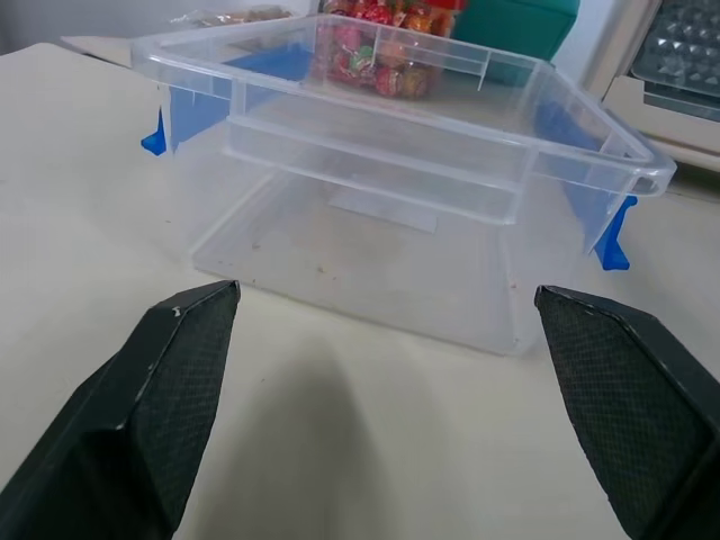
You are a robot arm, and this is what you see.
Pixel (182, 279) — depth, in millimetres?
140mm
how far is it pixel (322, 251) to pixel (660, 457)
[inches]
4.8in
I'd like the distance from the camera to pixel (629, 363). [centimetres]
6.8cm
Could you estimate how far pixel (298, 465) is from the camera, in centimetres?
9.6cm
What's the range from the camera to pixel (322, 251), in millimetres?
164mm
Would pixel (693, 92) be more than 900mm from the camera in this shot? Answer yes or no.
no
